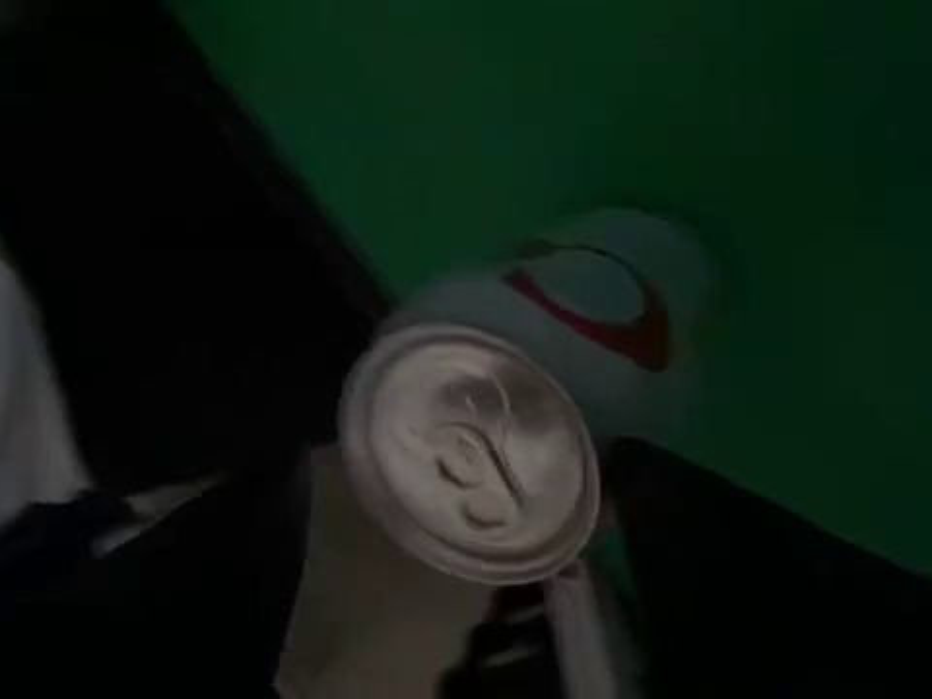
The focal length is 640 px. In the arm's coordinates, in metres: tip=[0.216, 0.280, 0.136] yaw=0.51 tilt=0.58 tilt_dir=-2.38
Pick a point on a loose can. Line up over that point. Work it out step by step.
Loose can: pixel (476, 457)
Where the gripper would land: (472, 436)
Offset right in the image: about 0.001 m
Offset up in the image: about -0.004 m
Image right, in the arm's axes = (cos(yaw), sin(yaw)) = (cos(0.51), sin(0.51)) = (0.873, 0.488)
Image up, in the arm's axes = (-sin(yaw), cos(yaw)) = (-0.488, 0.873)
Move = offset right * image right + offset up * image up = 0.001 * (0.873, 0.488) + (-0.004) * (-0.488, 0.873) = (0.003, -0.003) m
New position = tip + move = (0.216, 0.280) + (0.003, -0.003) = (0.219, 0.277) m
Length of the move = sqrt(0.003^2 + (-0.003)^2) = 0.004 m
Lined up to begin with (within 0.02 m)? 0.004 < 0.02, so yes
